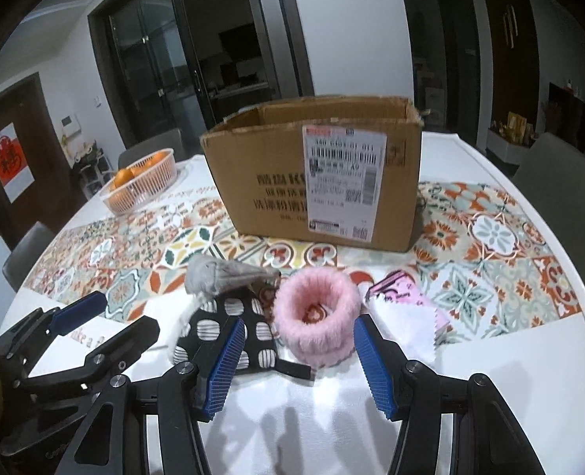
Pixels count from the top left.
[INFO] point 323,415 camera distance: 15.0 centimeters
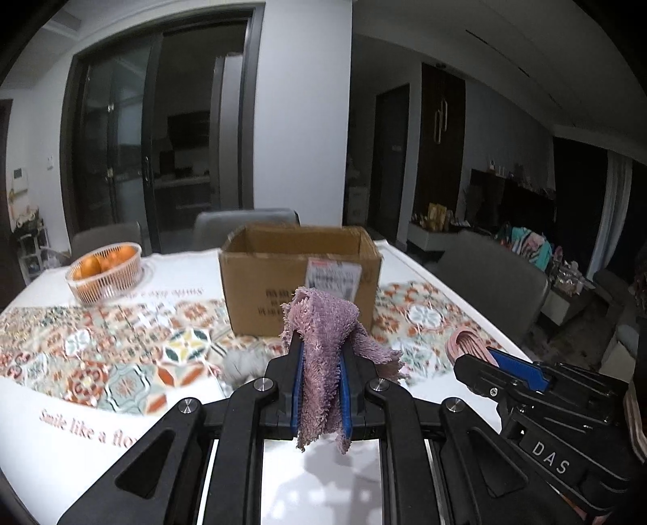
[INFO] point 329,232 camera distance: 46.7 centimeters
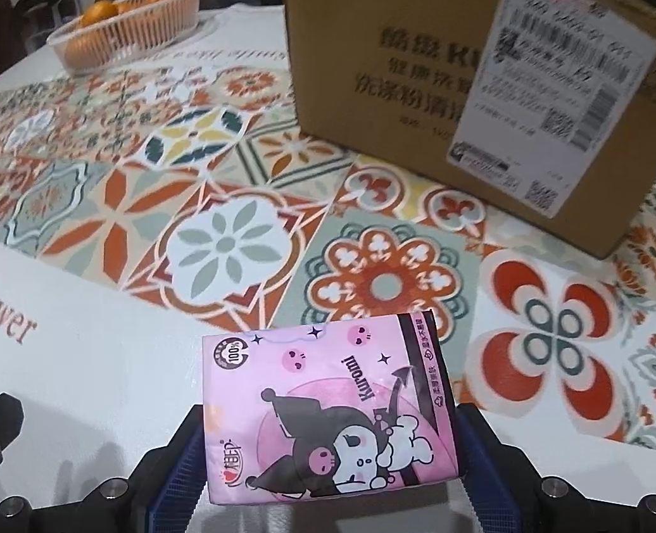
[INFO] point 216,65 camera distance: 39.4 centimeters
